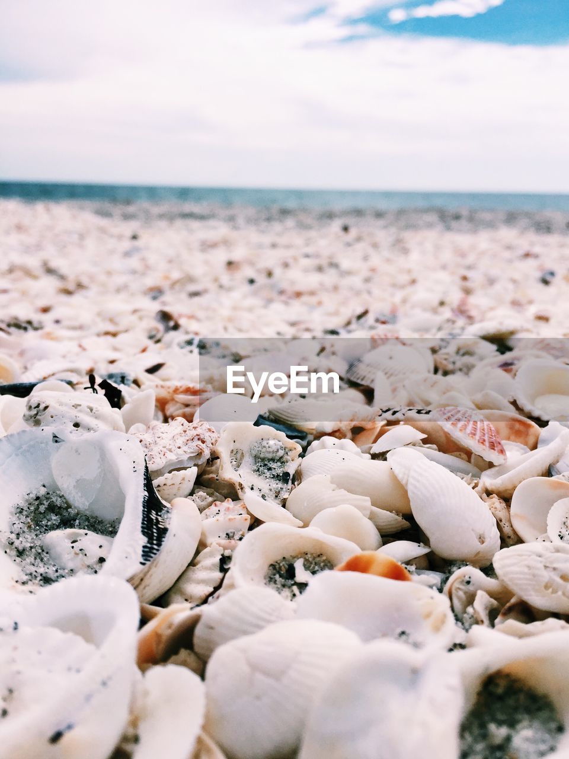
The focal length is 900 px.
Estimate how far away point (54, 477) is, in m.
0.27
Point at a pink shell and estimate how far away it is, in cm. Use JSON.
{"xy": [471, 431], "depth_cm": 31.3}
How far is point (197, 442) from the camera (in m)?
0.30
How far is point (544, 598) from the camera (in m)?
0.23
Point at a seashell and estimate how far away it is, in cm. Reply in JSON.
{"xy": [380, 608], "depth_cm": 21.7}
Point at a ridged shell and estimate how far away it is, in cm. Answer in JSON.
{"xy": [447, 509], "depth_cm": 25.8}
